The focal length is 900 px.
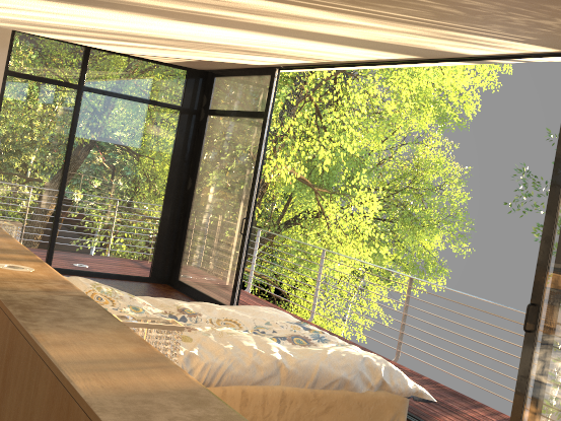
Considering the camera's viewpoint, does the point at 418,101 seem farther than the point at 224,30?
Yes

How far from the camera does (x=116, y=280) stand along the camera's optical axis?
1012cm

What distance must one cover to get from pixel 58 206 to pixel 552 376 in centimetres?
633

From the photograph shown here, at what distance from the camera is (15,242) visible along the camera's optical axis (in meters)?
4.10

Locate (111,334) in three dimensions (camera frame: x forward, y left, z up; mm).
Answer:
(2494, 456, -333)

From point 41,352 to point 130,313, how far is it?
2.33 metres

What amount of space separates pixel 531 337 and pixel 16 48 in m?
6.49

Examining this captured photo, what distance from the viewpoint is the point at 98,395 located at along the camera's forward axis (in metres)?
1.88

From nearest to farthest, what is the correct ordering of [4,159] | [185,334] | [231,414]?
[231,414] → [185,334] → [4,159]

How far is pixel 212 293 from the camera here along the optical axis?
30.4ft

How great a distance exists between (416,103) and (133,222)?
9440mm

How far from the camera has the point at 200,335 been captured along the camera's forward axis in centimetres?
453

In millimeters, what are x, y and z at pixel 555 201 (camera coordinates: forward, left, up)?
(5052, -1579, 51)

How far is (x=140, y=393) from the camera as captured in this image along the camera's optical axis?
6.39ft

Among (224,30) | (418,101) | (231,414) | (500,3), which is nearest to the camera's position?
(231,414)

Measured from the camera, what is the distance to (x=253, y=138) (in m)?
8.94

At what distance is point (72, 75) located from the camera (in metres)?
9.73

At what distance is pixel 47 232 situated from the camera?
9.82 m

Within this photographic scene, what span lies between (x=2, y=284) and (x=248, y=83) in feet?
21.2

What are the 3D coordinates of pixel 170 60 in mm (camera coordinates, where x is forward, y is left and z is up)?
(8418, 1016, 1403)

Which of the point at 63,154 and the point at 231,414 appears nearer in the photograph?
the point at 231,414

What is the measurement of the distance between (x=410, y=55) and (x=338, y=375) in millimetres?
2517

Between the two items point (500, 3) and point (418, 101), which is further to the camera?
point (418, 101)
